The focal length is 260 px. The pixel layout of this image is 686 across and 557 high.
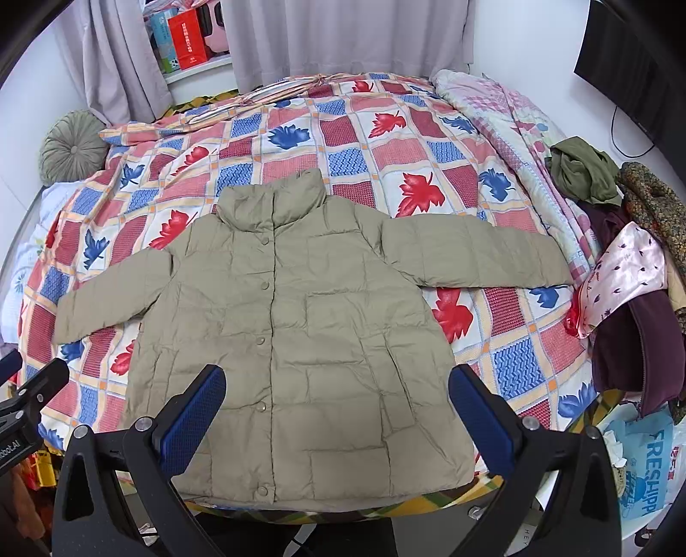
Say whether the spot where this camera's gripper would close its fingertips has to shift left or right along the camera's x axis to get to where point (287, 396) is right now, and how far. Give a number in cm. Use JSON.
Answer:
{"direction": "left", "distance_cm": 6.9}

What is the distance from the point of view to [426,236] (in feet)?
1.50

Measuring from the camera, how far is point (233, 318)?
16.22 inches

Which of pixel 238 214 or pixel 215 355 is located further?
pixel 238 214

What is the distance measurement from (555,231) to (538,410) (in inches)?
16.72

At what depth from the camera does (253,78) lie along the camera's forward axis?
776 mm

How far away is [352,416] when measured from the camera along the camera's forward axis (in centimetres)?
32.5

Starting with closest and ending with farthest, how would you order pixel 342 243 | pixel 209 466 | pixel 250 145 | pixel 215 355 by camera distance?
pixel 209 466 < pixel 215 355 < pixel 342 243 < pixel 250 145

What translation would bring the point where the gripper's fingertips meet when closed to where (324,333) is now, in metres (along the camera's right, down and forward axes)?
(-0.017, 0.024, 0.265)

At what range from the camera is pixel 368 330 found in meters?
0.39

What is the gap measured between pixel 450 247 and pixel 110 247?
810mm

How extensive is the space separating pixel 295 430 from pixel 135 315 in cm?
38.8

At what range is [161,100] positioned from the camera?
0.77 metres

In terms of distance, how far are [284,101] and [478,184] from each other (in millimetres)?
685

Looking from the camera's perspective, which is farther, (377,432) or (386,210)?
(386,210)

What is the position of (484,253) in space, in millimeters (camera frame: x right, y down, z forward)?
(276, -74, 429)

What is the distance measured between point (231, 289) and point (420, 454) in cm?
40.1

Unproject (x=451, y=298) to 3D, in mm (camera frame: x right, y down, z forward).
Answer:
(196, 10, 418)

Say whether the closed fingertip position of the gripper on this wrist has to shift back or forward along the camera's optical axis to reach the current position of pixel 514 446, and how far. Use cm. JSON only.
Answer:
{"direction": "back", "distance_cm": 7.2}

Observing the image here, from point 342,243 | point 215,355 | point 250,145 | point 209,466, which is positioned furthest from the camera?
point 250,145

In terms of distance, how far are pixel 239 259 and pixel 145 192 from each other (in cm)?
43.5

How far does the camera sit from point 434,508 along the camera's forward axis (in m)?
0.29

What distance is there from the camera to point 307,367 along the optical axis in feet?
1.20

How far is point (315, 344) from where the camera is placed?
38.5 cm

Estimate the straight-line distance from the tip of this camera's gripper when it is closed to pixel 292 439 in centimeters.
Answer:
24.3

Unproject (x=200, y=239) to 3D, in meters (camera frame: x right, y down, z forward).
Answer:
(-0.279, -0.110, 0.486)

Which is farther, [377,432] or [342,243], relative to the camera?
[342,243]
